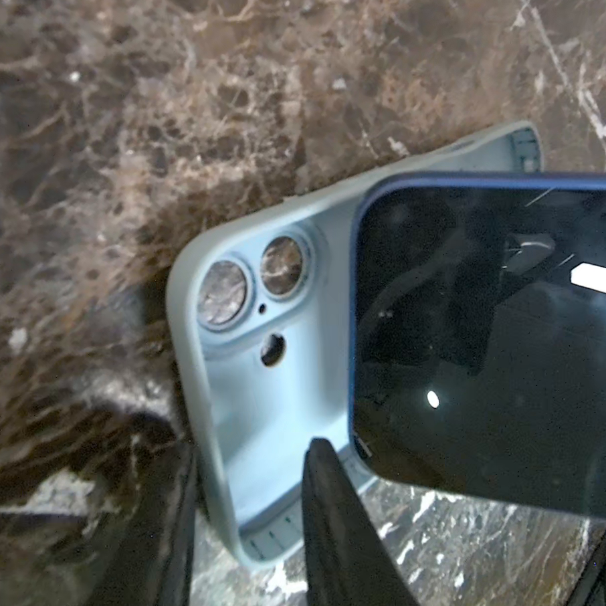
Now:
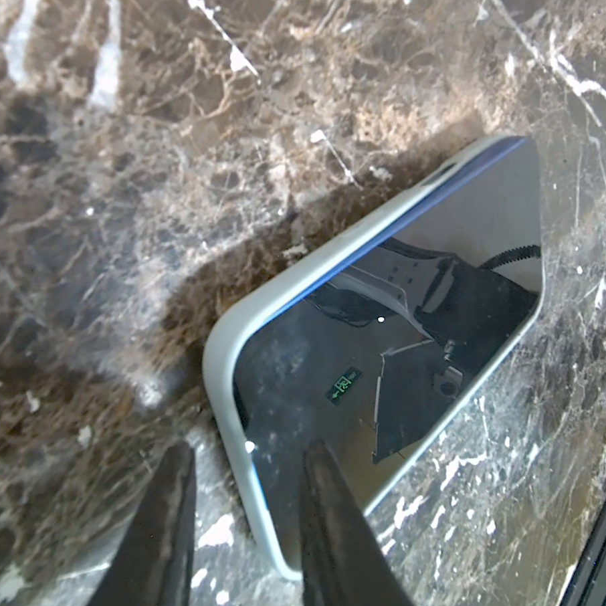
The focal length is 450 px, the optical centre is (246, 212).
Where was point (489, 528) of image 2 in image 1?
[457, 581]
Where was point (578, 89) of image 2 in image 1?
[600, 131]
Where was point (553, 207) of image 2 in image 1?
hidden
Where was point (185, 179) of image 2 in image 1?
[189, 79]
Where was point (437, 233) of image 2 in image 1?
moved
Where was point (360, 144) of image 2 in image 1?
[381, 108]
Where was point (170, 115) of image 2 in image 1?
[185, 2]
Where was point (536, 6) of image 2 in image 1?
[571, 33]
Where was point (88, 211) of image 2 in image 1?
[72, 76]
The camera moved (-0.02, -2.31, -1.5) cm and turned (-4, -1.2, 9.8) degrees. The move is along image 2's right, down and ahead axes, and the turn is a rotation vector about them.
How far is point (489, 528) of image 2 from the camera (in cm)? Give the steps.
Match in image 1: (457, 581)
Lens distortion: small, but non-square pixels can throw off triangulation
Depth by eye ≈ 18.7 cm
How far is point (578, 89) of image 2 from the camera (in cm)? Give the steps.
Match in image 1: (600, 131)
Lens distortion: small, but non-square pixels can throw off triangulation
Depth by eye ≈ 22.3 cm
